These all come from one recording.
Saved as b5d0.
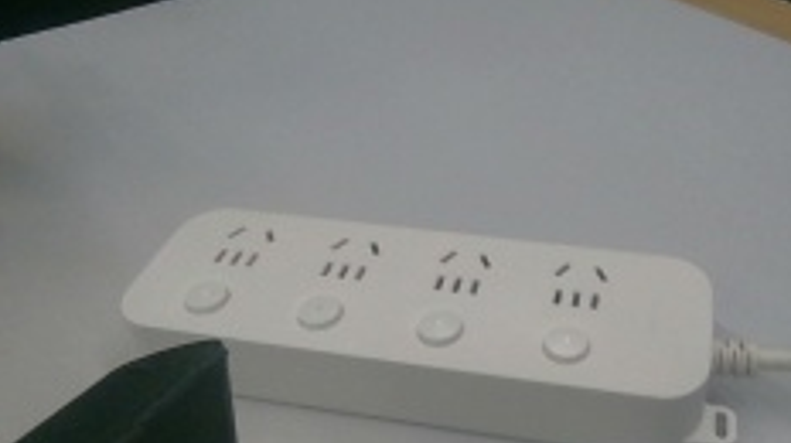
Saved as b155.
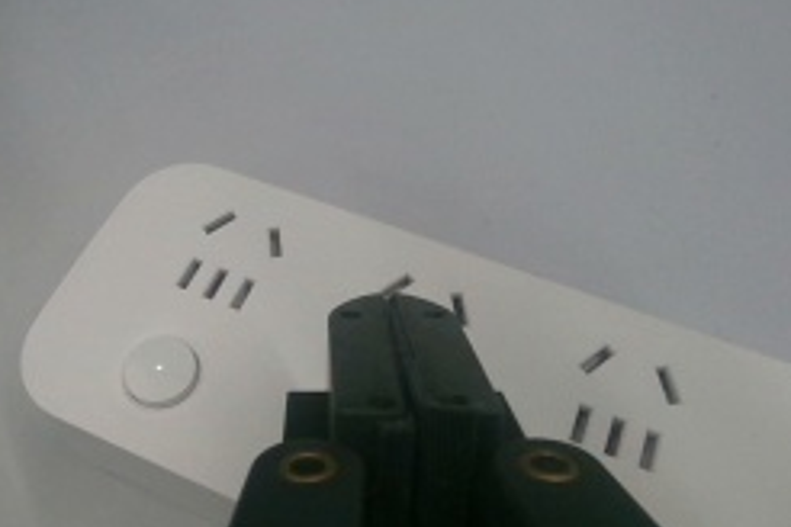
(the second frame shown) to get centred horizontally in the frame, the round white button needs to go right.
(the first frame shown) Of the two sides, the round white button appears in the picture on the right.
